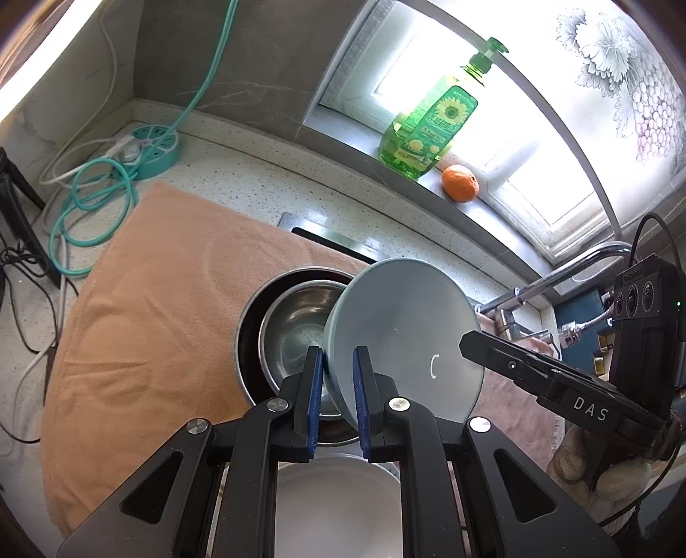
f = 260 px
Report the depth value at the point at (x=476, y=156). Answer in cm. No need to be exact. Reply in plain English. The range from the camera to the point at (x=476, y=156) is 47 cm.
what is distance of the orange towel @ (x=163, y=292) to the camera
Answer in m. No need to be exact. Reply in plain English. Measured from the camera, the orange towel @ (x=163, y=292) is 0.22 m away.
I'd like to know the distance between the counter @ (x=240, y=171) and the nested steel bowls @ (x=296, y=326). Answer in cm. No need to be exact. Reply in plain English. Taking depth into account, the counter @ (x=240, y=171) and the nested steel bowls @ (x=296, y=326) are 29 cm apart.
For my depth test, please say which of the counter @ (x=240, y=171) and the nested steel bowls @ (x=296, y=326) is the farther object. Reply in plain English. Between the nested steel bowls @ (x=296, y=326) and the counter @ (x=240, y=171), the one that lies farther from the camera is the counter.
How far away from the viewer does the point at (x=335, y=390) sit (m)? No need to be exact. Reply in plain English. The range from the camera to the point at (x=335, y=390) is 0.12 m.
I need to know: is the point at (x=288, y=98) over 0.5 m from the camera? nope
